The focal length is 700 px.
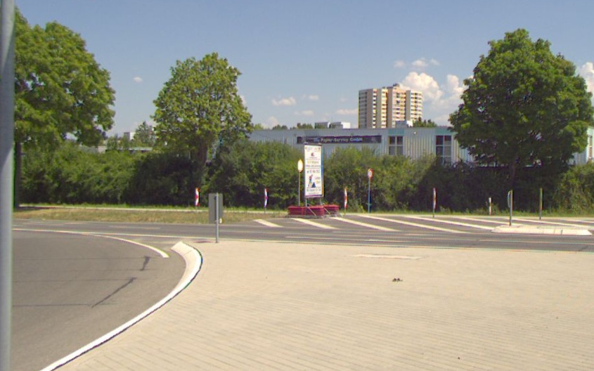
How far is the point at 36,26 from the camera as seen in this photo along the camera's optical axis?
47771 mm

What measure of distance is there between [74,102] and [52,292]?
45.5 m

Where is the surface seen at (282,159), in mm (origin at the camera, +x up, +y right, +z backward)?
(1981, -1032, -54342)

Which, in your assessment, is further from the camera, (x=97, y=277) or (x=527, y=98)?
(x=527, y=98)

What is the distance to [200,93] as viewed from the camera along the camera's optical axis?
191 feet

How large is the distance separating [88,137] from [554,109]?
104 feet

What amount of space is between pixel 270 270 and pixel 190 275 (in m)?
1.32

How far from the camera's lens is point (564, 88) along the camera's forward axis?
137ft

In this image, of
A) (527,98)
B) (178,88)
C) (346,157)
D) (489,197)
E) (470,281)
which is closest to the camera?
(470,281)

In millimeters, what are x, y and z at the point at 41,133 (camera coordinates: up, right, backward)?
(3266, -16531, -45855)

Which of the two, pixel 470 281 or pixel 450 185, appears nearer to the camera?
pixel 470 281

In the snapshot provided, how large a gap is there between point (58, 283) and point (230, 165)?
145 ft

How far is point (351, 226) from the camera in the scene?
28.7 m

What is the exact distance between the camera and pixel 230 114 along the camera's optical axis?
58828 mm

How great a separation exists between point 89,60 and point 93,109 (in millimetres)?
3734

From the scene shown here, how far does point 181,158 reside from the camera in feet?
201

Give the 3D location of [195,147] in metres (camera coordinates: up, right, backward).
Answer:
(3.05, -8.18, -57.22)

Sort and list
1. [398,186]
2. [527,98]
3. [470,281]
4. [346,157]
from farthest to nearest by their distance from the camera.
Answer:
[346,157] → [398,186] → [527,98] → [470,281]

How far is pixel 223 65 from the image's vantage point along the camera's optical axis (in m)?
57.9

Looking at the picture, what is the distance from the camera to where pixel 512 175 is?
44.8 meters

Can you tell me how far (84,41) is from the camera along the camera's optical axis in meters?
48.5

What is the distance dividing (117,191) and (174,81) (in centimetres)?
1054

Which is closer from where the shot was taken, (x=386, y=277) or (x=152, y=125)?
(x=386, y=277)
